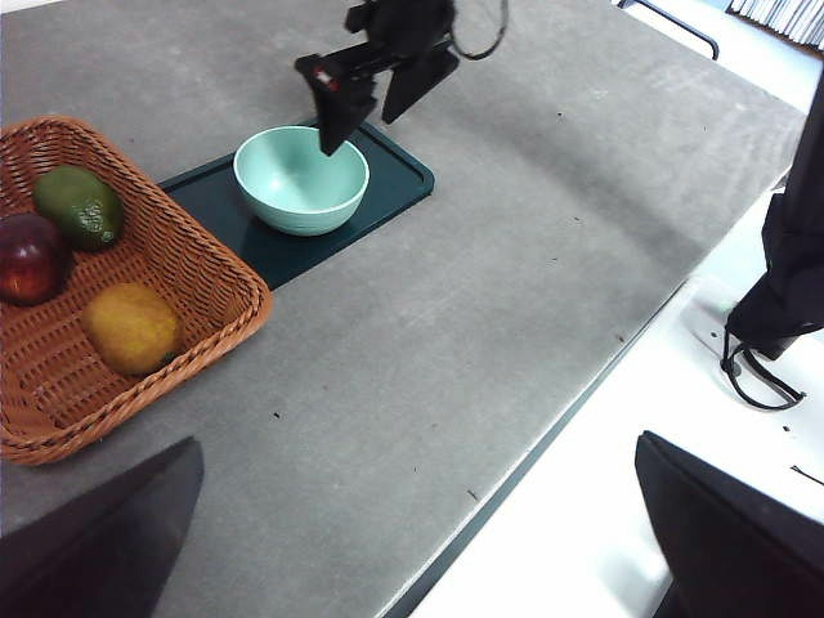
Is the gripper going to be short of the red apple even after moving 50 centimetres in the direction it points? -> No
Please report the distance between the fingertips and the brown wicker basket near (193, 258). Roughly is fine. Spell it out. -> Thirty-nine centimetres
What distance is the yellow-brown fruit from the robot's fingertips? Roughly is fine. Spell it out. -> Thirty-five centimetres
What distance along the pointing axis separates the jaws from the green fruit? Roughly is fine. Spell it out. -> Thirty-five centimetres
In which lateral direction, left or right, does the red apple sit relative to the gripper? -> Left
